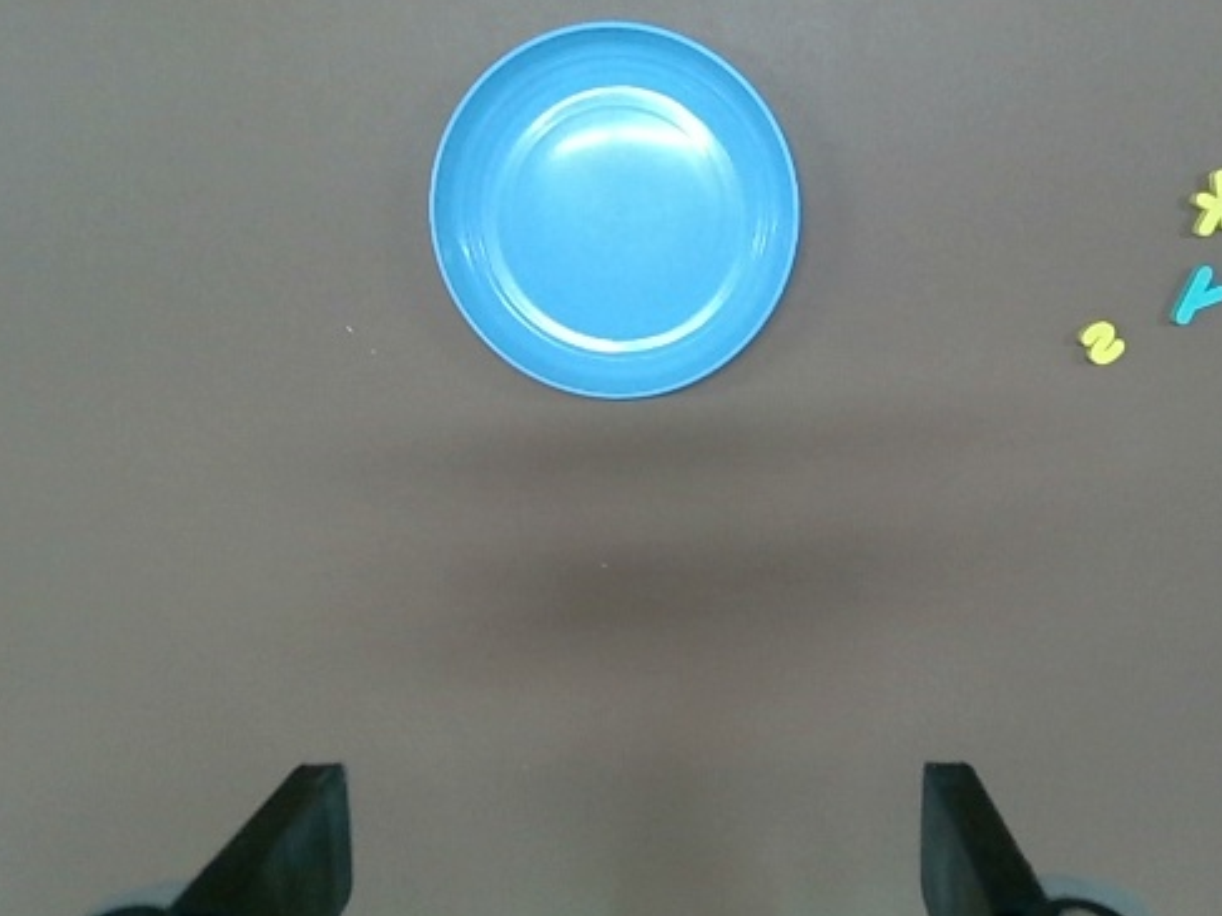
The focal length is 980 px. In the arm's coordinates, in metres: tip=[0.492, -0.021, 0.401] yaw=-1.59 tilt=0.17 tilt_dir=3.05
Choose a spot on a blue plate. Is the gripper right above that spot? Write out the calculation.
Blue plate: pixel (613, 209)
Spot straight below the gripper: (690, 352)
Gap right in the image ≈ -0.042 m
Gap up in the image ≈ 0.079 m
Image right, in the arm's axes = (cos(yaw), sin(yaw)) = (cos(-1.59), sin(-1.59)) = (-0.019, -1.000)
Image up, in the arm's axes = (-sin(yaw), cos(yaw)) = (1.000, -0.019)
Move = gap right × image right + gap up × image up = -0.042 × (-0.019, -1.000) + 0.079 × (1.000, -0.019) = (0.080, 0.040) m
New position = tip + move = (0.492, -0.021) + (0.080, 0.040) = (0.572, 0.019) m
Distance to move = √(0.080² + 0.040²) = 0.089 m
Lined up (within 0.02 m)? 0.089 ≥ 0.02, so no
